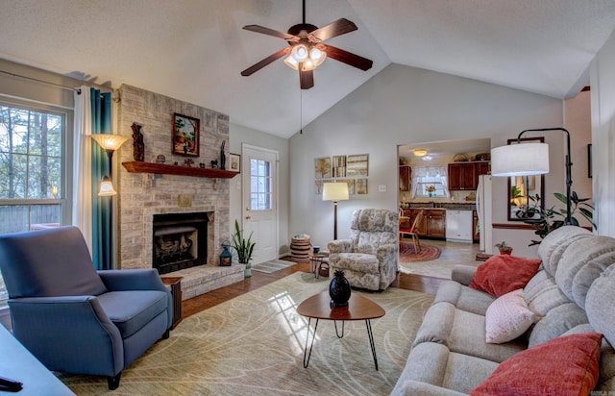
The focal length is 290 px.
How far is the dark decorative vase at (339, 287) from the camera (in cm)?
225.4
